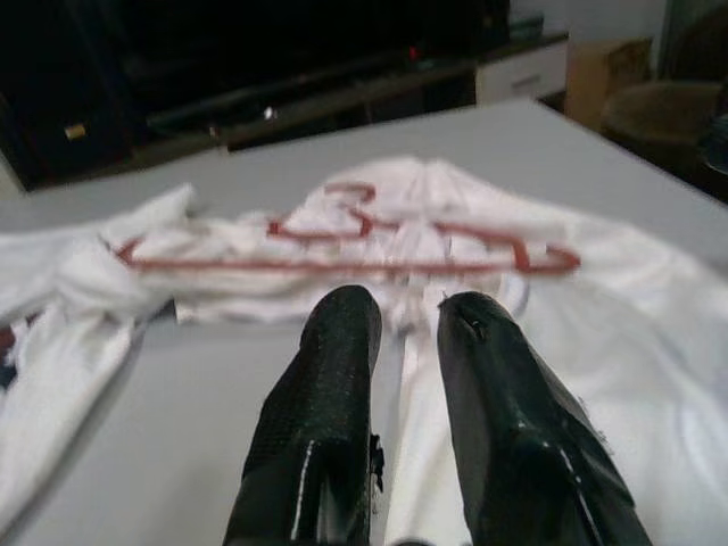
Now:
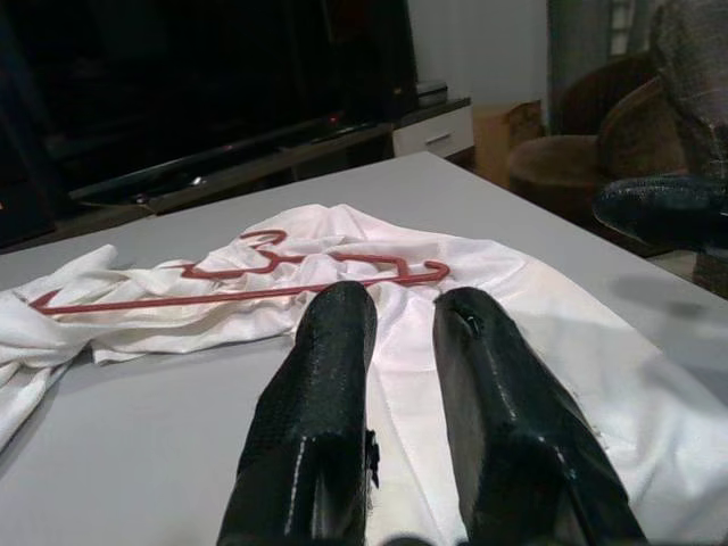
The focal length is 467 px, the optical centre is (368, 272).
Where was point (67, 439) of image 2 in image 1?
[152, 408]
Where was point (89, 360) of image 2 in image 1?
[171, 317]
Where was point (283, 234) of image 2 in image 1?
[372, 192]
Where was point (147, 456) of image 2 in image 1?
[235, 446]
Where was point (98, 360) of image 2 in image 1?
[180, 318]
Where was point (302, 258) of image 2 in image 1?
[397, 225]
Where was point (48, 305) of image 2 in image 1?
[132, 256]
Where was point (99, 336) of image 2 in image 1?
[182, 292]
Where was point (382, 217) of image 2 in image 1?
[481, 178]
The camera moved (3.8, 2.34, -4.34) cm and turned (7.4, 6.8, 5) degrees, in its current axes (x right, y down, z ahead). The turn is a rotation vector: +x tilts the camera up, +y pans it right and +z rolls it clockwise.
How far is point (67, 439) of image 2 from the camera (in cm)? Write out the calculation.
Same point in image 1: (152, 408)
Lens distortion: small
Corrected for the turn = (152, 408) rotated by (-7.4, -6.8, -5) degrees = (84, 512)
Parallax in y = 512 - 439 = 73 px
Pixels from centre = 512 - 272 = 240 px
Depth = (focal length * move down - pixels from centre * move ahead) / parallax = (467 * 2.34 - 240 * (-4.34)) / 73 = (1092.78 - (-1041.6)) / 73 = 2134.38 / 73 = 29.2 cm
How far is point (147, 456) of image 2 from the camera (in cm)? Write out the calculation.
Same point in image 1: (235, 446)
Lens distortion: small
Corrected for the turn = (235, 446) rotated by (-7.4, -6.8, -5) degrees = (183, 543)
Parallax in y = 543 - 456 = 87 px
Pixels from centre = 543 - 272 = 271 px
Depth = (focal length * move down - pixels from centre * move ahead) / parallax = (467 * 2.34 - 271 * (-4.34)) / 87 = (1092.78 - (-1176.14)) / 87 = 2268.92 / 87 = 26.1 cm
